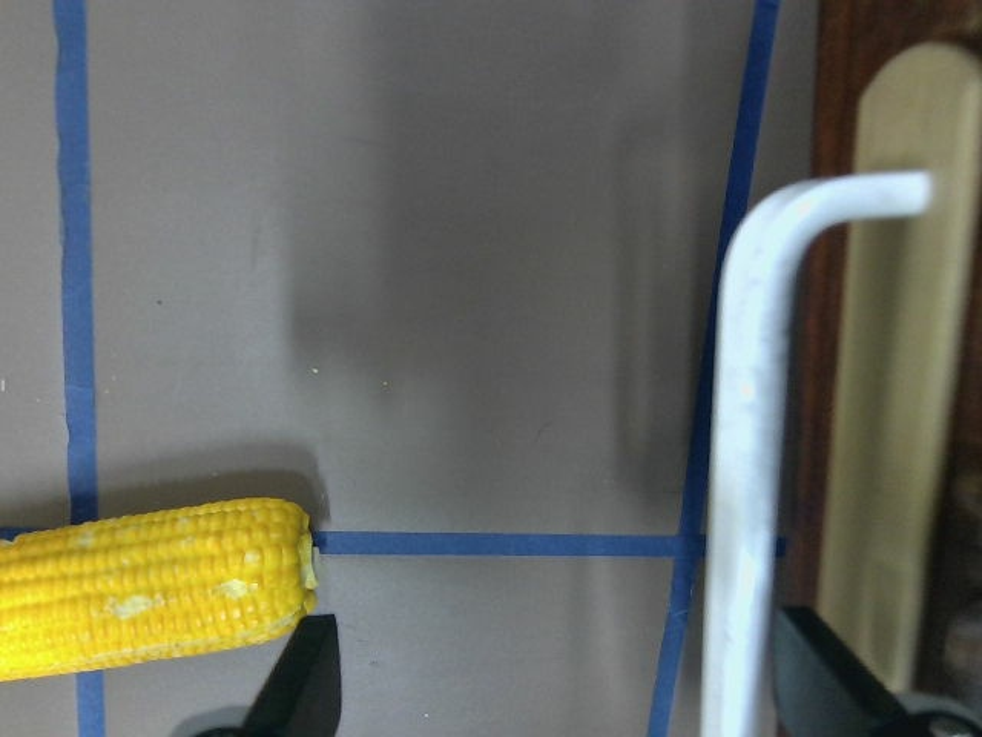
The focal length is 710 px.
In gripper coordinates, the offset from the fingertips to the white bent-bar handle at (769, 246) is 3.6 cm right, 8.3 cm up and 2.4 cm back.
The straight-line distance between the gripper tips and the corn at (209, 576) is 12.9 cm.
